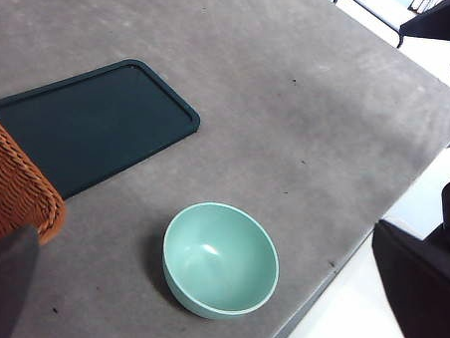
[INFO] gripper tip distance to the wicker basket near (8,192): 38.1 centimeters.
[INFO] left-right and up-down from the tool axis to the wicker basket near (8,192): 19.7 centimeters left; 14.7 centimeters down.
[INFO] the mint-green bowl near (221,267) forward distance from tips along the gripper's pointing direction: 29.8 centimeters.
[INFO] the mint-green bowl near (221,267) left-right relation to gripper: Right.
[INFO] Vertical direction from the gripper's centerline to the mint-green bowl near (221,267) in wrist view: Down.
